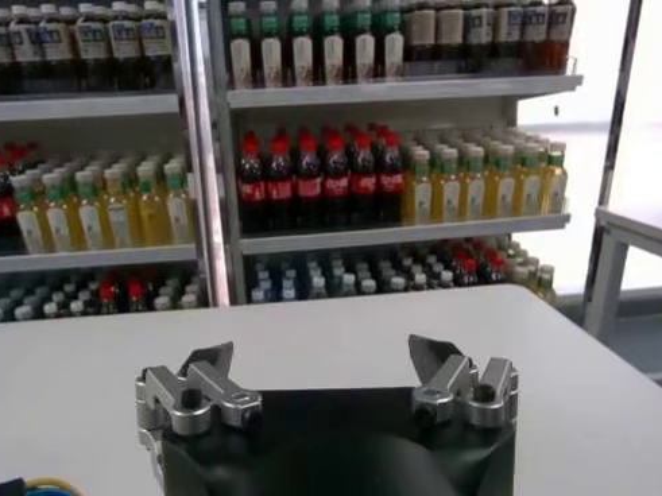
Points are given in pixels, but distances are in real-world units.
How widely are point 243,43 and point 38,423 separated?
90.1cm

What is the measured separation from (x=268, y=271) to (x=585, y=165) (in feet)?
4.276

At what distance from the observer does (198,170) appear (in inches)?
37.58

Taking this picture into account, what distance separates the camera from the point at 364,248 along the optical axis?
142.2cm

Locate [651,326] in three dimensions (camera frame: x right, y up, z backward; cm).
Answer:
(145.7, -35.9, -207.4)

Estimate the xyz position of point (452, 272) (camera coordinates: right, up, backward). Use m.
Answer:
(0.335, -0.070, -1.256)

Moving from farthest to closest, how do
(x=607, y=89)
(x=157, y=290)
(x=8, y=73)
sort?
(x=607, y=89) → (x=157, y=290) → (x=8, y=73)

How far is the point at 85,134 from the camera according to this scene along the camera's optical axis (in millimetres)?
1314

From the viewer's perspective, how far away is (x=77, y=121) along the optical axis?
51.07 inches

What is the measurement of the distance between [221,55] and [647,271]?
216.3 centimetres

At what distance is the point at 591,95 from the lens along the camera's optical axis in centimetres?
166.7

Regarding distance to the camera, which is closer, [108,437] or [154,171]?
[108,437]

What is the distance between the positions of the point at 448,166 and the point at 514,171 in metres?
0.183

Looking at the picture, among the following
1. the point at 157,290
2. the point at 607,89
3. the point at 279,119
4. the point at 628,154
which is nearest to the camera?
the point at 157,290

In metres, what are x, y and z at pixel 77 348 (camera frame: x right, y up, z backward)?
(-0.303, -0.120, -0.517)

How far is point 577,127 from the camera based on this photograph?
1.704 m

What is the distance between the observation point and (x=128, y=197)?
1.085m

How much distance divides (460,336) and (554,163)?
859mm

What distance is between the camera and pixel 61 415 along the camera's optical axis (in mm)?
407

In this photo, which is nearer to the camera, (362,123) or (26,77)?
(26,77)

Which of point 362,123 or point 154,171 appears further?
point 362,123

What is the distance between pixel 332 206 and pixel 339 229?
0.061m

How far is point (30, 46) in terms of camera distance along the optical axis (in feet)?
3.203
